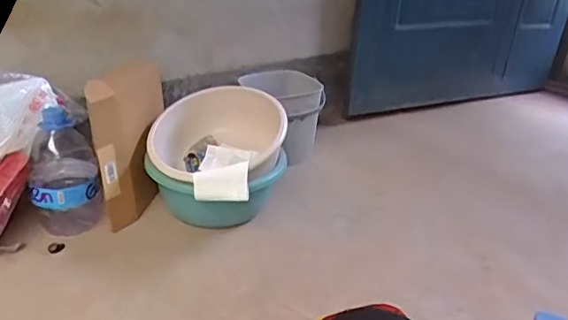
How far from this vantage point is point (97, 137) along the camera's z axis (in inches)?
50.36

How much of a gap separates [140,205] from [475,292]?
2.794 ft

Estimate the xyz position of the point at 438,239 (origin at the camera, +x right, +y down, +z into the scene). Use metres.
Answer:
(0.396, 0.203, 1.362)

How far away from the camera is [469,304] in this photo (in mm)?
1196

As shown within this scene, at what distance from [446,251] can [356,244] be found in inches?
8.94

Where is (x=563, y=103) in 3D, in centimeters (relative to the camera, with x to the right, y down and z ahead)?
(97.7, -19.7, 186.0)

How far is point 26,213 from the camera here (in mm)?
1271

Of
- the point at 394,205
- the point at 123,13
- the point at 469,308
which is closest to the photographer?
the point at 469,308

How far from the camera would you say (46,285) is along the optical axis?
1.15 m

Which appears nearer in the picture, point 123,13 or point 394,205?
point 123,13

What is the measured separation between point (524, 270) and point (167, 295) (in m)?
0.85

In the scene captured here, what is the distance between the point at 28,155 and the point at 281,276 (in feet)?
2.15

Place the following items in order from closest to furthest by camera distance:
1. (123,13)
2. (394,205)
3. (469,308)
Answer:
(469,308) → (123,13) → (394,205)

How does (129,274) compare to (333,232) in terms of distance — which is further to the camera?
(333,232)

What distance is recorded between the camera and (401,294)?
1240 mm

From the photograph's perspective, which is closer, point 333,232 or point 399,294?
point 399,294

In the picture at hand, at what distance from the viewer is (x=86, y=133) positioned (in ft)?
4.30

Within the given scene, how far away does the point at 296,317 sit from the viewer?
3.588ft

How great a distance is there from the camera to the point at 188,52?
1.57m

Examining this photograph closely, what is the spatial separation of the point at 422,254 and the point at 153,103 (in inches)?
31.12

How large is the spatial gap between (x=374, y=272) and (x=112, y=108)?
0.74 meters

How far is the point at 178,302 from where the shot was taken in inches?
44.83

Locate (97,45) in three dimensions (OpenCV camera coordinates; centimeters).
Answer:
(-43.8, -27.0, 125.1)
